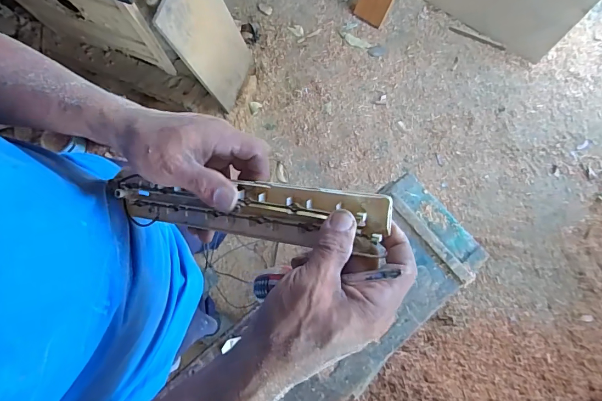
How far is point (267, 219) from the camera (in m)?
0.30
